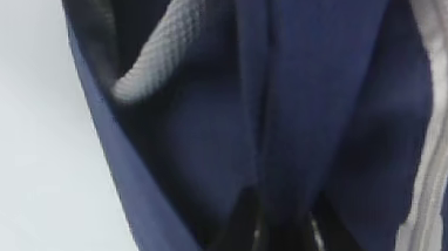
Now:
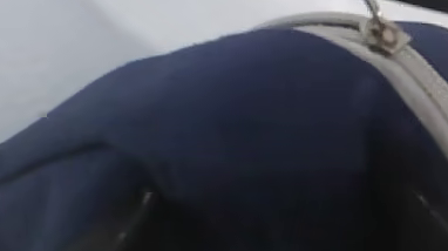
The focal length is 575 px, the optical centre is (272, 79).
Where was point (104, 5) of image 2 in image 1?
out of view
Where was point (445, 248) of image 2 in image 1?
on the gripper
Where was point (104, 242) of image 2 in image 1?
on the gripper
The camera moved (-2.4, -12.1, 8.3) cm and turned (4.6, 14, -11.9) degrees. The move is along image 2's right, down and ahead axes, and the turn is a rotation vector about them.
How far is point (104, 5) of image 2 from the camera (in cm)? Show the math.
Match in image 1: out of view, so can't triangulate
Depth: about 28.1 cm
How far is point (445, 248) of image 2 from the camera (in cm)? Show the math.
Match in image 1: it moves with the camera, so can't triangulate
Depth: about 9.7 cm
